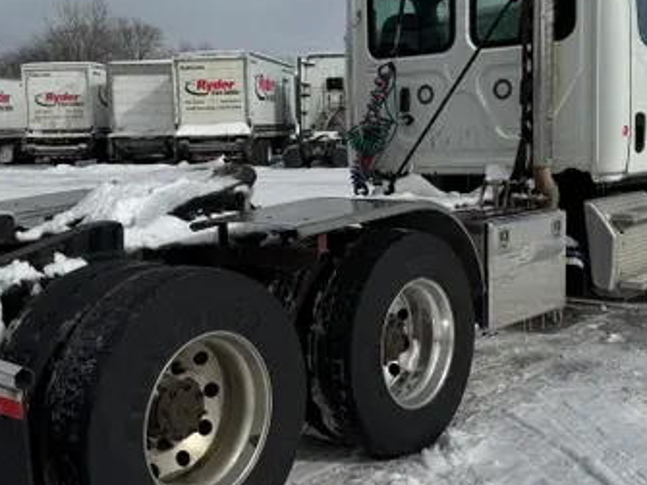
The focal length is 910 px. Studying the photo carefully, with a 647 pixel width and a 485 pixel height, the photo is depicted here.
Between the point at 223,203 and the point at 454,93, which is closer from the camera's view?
the point at 223,203

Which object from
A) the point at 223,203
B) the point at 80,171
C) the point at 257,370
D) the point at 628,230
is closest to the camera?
the point at 257,370

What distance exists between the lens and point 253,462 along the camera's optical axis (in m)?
3.26

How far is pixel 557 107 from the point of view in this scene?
603 cm

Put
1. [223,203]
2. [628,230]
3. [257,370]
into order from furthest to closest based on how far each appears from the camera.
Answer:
[628,230] > [223,203] > [257,370]

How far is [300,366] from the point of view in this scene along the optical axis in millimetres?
3427

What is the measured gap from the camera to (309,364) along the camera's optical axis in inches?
153

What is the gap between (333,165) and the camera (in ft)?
93.0

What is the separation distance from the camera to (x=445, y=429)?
14.6ft

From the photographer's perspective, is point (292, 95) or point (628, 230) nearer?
point (628, 230)

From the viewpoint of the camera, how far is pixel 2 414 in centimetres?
261

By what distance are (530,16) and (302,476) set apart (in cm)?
334

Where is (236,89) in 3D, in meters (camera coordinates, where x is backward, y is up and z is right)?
(-30.76, 5.16, -2.94)

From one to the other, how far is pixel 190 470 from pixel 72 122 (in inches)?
1297

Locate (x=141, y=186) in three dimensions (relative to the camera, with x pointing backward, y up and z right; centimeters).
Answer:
(-445, 27, -89)

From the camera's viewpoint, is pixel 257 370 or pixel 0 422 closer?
pixel 0 422

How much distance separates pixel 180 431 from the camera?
125 inches

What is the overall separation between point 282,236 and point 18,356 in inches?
48.4

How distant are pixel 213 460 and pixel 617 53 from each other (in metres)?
3.97

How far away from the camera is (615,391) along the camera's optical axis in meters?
5.17

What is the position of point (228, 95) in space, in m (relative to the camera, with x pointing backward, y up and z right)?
(-30.84, 4.98, -3.21)

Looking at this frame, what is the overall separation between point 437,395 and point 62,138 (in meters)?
32.2

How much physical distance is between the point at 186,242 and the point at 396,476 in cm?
135
